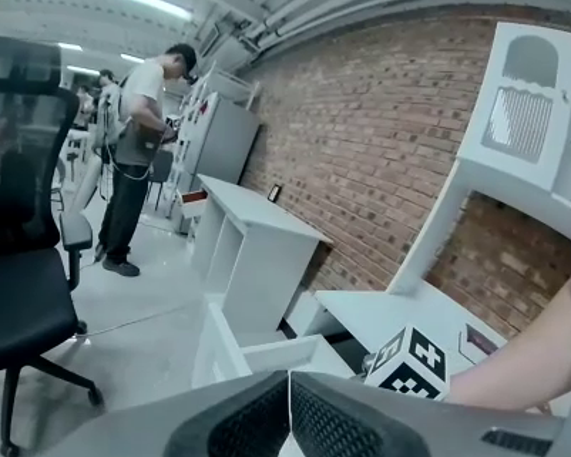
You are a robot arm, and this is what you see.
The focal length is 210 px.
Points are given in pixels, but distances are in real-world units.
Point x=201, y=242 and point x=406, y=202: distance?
1.51 m
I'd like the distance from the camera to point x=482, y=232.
0.70 m
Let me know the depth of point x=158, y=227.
2.30 m
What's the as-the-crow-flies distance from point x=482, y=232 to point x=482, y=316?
0.34 m
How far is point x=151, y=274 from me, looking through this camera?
1.46 m
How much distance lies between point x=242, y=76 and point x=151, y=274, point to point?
3.70 m
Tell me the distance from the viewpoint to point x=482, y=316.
0.62 m
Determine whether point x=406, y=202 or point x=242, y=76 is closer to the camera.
Point x=406, y=202
